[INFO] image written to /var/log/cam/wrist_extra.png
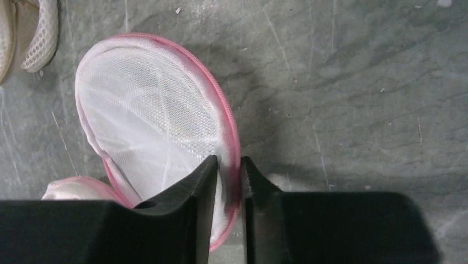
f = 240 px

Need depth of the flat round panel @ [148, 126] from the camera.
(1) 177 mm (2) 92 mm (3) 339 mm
1

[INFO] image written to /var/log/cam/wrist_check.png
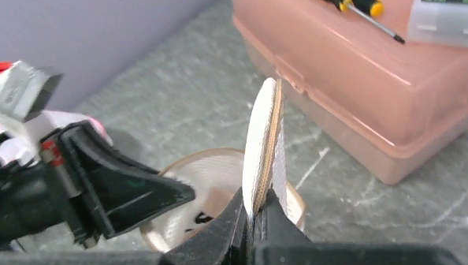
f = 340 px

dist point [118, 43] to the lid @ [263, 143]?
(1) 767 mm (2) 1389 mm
1

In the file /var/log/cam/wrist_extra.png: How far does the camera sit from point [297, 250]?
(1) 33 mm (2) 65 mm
1

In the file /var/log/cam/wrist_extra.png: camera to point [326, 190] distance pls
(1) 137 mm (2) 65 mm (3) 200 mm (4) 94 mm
1

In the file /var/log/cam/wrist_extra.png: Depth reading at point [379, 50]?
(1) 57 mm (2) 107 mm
2

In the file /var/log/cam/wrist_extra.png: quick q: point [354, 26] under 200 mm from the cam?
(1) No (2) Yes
2

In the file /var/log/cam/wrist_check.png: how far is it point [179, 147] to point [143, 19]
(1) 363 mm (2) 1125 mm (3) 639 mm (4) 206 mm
1

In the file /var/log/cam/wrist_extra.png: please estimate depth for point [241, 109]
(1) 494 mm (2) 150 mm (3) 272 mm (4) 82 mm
2

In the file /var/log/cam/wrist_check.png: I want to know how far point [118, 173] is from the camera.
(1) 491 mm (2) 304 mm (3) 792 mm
2

